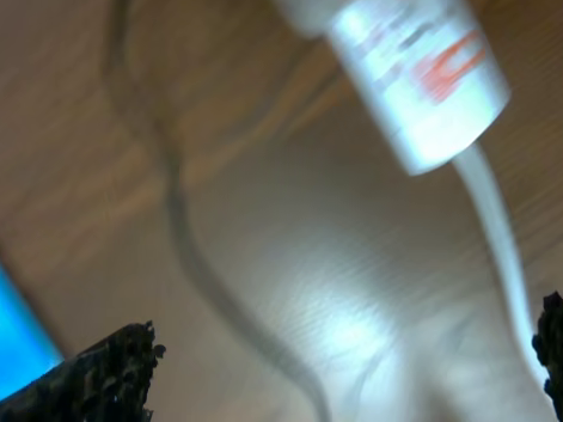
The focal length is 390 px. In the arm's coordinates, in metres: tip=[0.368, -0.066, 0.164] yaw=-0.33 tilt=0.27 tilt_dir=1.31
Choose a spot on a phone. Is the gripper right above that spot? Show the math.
Phone: pixel (4, 354)
Spot straight below the gripper: (335, 214)
Error right in the image ~ -0.250 m
Error up in the image ~ -0.111 m
Image right, in the arm's axes = (cos(yaw), sin(yaw)) = (cos(-0.33), sin(-0.33)) = (0.946, -0.324)
Image up, in the arm's axes = (-sin(yaw), cos(yaw)) = (0.324, 0.946)
Move = error right * image right + error up * image up = -0.250 * (0.946, -0.324) + (-0.111) * (0.324, 0.946) = (-0.272, -0.024) m
Target = tip + move = (0.368, -0.066) + (-0.272, -0.024) = (0.096, -0.090) m
Length of the move = sqrt((-0.272)**2 + (-0.024)**2) = 0.273 m
Lined up (within 0.02 m)? 0.273 >= 0.02, so no
